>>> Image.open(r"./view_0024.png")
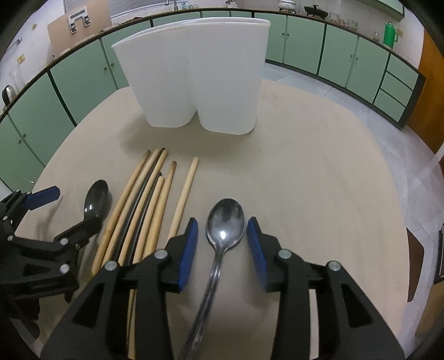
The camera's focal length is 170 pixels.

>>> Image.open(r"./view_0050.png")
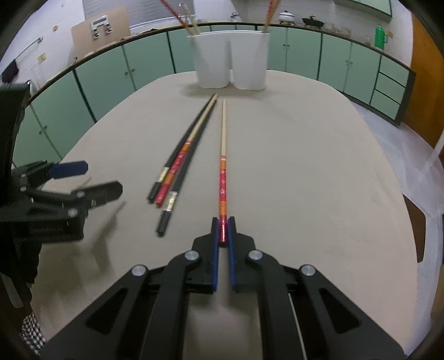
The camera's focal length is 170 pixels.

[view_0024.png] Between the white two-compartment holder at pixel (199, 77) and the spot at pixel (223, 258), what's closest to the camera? the spot at pixel (223, 258)
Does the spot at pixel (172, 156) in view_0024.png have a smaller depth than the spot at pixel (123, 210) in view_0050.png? nope
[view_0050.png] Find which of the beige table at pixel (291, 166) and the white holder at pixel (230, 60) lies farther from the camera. the white holder
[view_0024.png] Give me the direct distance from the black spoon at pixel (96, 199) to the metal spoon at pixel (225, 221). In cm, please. 12.6 cm
